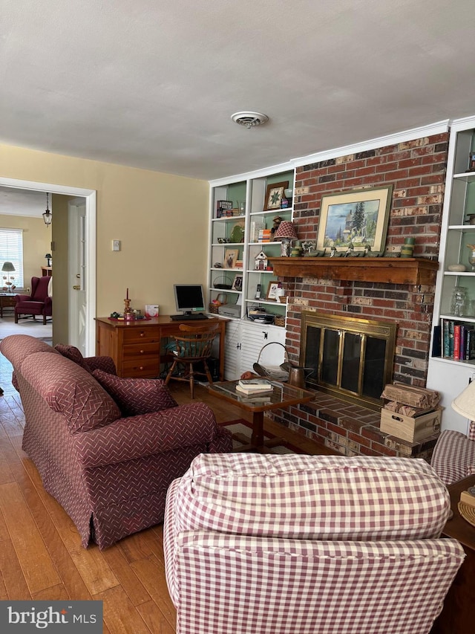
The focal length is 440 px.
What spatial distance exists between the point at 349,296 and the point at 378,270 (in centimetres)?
48

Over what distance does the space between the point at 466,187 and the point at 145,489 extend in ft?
9.27

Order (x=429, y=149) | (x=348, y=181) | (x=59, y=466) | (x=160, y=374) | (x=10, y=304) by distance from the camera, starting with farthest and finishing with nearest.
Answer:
(x=10, y=304)
(x=160, y=374)
(x=348, y=181)
(x=429, y=149)
(x=59, y=466)

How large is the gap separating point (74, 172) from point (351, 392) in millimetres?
3370

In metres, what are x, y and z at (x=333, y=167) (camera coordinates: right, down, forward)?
(0.82, -1.27, 3.78)

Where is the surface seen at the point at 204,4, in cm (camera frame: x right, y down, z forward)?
(-13, -124, 177)

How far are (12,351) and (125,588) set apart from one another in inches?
59.1

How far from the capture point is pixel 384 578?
1.08 metres

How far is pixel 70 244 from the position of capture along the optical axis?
552 centimetres

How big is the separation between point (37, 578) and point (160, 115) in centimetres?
274

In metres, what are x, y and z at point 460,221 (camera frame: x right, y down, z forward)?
(1.55, -0.66, 3.09)

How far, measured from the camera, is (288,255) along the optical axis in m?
4.14

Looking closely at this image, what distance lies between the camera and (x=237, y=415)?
4137 mm

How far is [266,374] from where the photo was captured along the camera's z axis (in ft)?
11.9

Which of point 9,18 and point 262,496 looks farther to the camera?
point 9,18

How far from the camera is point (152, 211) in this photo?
4.98 meters

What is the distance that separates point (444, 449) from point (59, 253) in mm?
5058

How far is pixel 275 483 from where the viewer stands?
112 cm

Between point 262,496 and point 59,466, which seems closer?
point 262,496

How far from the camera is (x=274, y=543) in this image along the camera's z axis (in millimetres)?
1045

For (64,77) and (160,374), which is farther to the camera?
(160,374)

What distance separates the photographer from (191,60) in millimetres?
2219

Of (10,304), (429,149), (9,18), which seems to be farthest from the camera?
(10,304)
